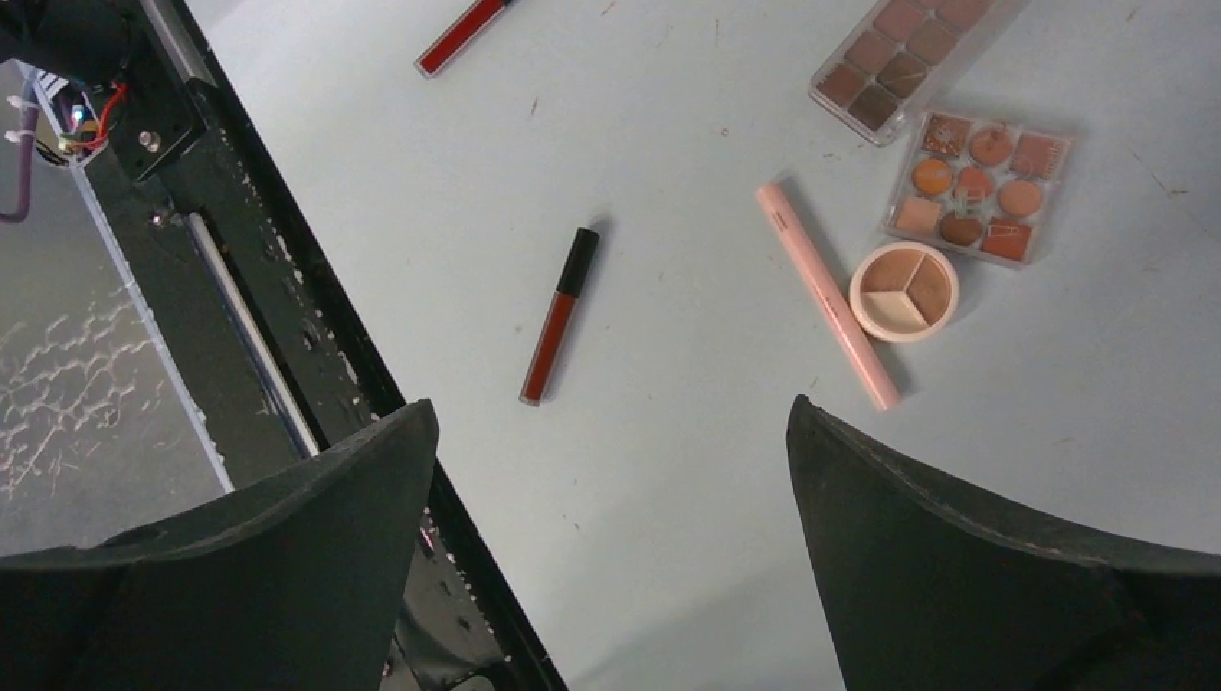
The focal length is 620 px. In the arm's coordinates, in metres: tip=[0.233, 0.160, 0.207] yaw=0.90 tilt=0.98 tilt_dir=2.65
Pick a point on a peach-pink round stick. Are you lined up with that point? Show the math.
Peach-pink round stick: at (858, 349)
Going straight down, the gripper lands at: (703, 399)
Offset right in the image ~ 0.079 m
Offset up in the image ~ 0.026 m
Image right, in the arm's axes = (cos(yaw), sin(yaw)) = (cos(0.90), sin(0.90)) = (0.622, 0.783)
Image up, in the arm's axes = (-sin(yaw), cos(yaw)) = (-0.783, 0.622)
Move = offset right * image right + offset up * image up = 0.079 * (0.622, 0.783) + 0.026 * (-0.783, 0.622) = (0.029, 0.078) m
Goal = tip + move = (0.233, 0.160) + (0.029, 0.078) = (0.262, 0.238) m
Length of the move = sqrt(0.029**2 + 0.078**2) = 0.083 m
Lined up (within 0.02 m)? 0.083 >= 0.02, so no
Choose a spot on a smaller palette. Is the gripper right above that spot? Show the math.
Smaller palette: at (976, 186)
Going straight down, the gripper lands at: (703, 399)
Offset right in the image ~ 0.137 m
Offset up in the image ~ 0.105 m
Image right, in the arm's axes = (cos(yaw), sin(yaw)) = (cos(0.90), sin(0.90)) = (0.622, 0.783)
Image up, in the arm's axes = (-sin(yaw), cos(yaw)) = (-0.783, 0.622)
Move = offset right * image right + offset up * image up = 0.137 * (0.622, 0.783) + 0.105 * (-0.783, 0.622) = (0.003, 0.173) m
Goal = tip + move = (0.233, 0.160) + (0.003, 0.173) = (0.236, 0.333) m
Length of the move = sqrt(0.003**2 + 0.173**2) = 0.173 m
Lined up (within 0.02 m)? 0.173 >= 0.02, so no
